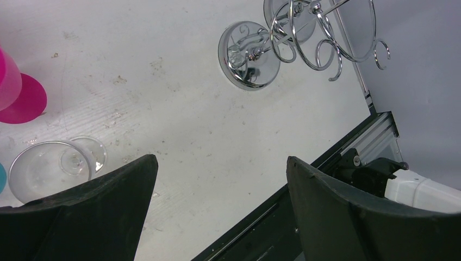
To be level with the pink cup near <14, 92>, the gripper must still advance 10 centimetres.
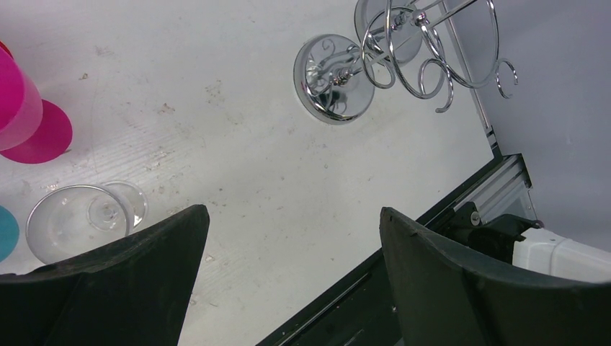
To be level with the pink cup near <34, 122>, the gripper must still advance 11 centimetres.
